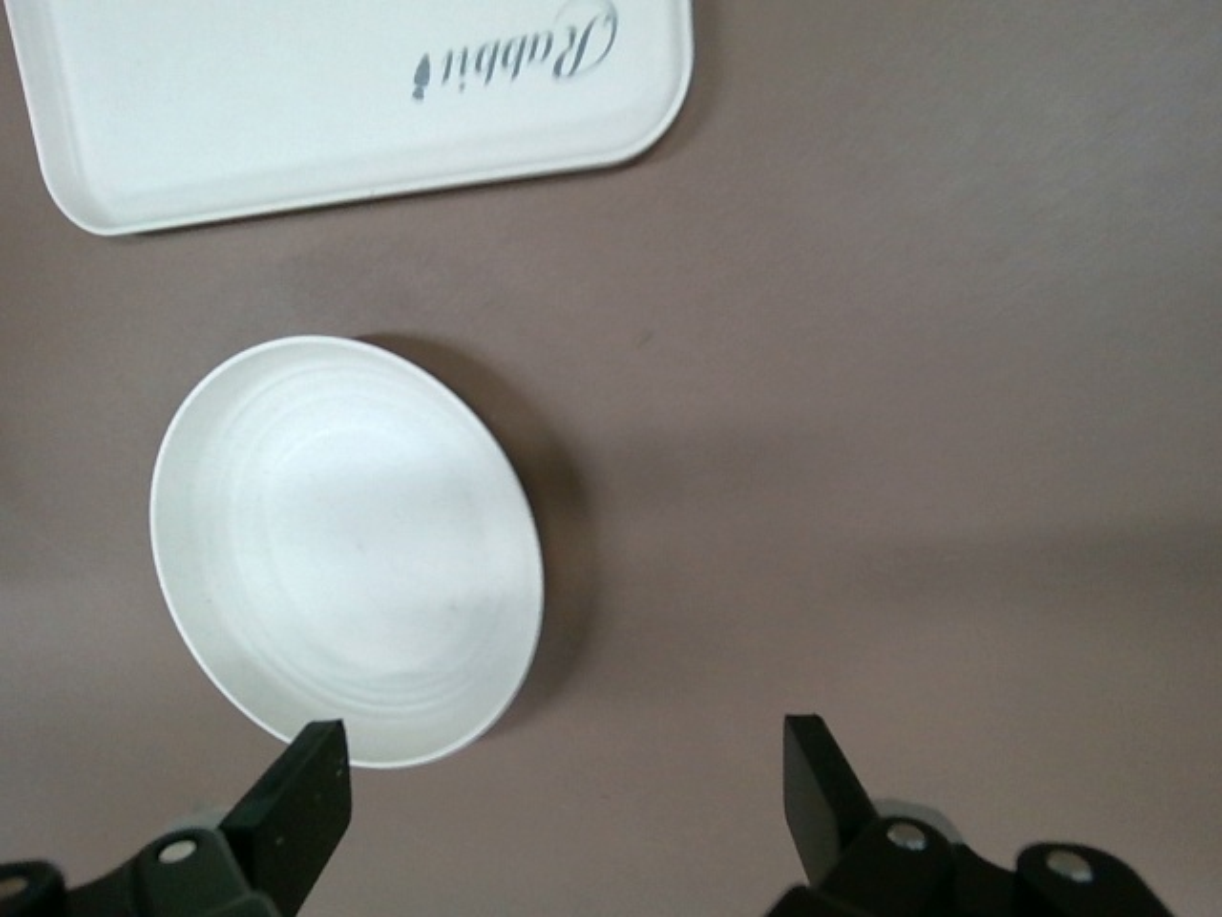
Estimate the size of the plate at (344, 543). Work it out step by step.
Physical span ≈ 19.5 cm
Opposite edges: (240, 353), (453, 750)
Apparent span = sqrt((453 - 240)^2 + (750 - 353)^2) = 451 px
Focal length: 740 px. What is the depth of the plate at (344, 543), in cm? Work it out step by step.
Distance from the camera = focal length * physical span / apparent span = 740 * 19.5 / 451 = 32.0 cm
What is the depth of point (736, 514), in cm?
29.5
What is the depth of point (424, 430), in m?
0.318
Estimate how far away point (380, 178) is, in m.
0.301
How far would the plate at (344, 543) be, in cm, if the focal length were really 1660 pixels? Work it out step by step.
Distance from the camera = focal length * physical span / apparent span = 1660 * 19.5 / 451 = 71.8 cm
